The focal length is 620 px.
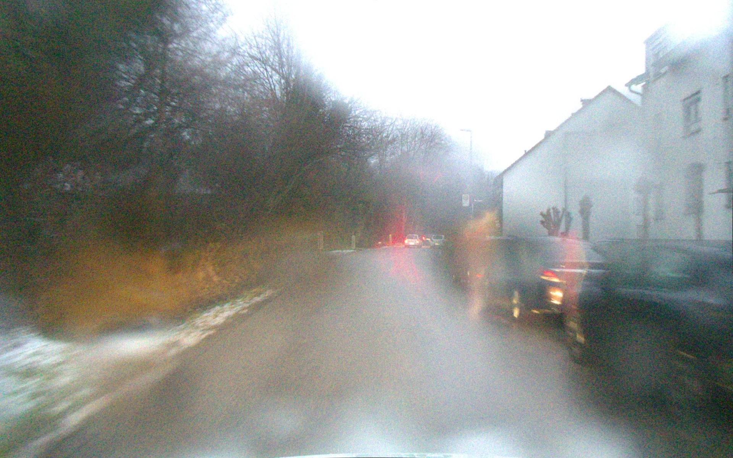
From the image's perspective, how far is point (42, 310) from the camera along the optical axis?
864 cm

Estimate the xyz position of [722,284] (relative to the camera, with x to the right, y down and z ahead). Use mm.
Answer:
(2751, 443, 4847)

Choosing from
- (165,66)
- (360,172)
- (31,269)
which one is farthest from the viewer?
(360,172)

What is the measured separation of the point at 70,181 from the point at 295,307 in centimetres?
450

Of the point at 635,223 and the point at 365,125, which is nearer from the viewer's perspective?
the point at 365,125

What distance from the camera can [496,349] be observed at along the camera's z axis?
7.98 metres

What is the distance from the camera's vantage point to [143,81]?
1278 cm

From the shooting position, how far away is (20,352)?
603 cm

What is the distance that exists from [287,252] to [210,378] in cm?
2588

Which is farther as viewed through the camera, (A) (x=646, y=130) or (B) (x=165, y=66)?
(A) (x=646, y=130)

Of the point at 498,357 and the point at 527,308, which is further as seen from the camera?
the point at 527,308

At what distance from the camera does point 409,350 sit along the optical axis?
7.71 m

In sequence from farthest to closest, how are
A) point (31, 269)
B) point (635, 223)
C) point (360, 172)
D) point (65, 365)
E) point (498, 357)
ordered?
point (360, 172)
point (635, 223)
point (31, 269)
point (498, 357)
point (65, 365)

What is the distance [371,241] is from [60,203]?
6501 cm

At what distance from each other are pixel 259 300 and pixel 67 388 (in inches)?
311

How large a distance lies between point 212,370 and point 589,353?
4338 millimetres

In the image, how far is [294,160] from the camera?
24.5 m

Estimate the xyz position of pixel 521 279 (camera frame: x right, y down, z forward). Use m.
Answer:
(2.45, 0.84, 10.11)

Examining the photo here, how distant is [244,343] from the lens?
8.10m

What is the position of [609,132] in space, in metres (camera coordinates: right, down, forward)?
(15.07, -5.64, 39.20)

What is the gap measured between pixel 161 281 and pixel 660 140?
69.4ft

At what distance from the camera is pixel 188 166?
15248mm

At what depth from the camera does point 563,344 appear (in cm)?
839
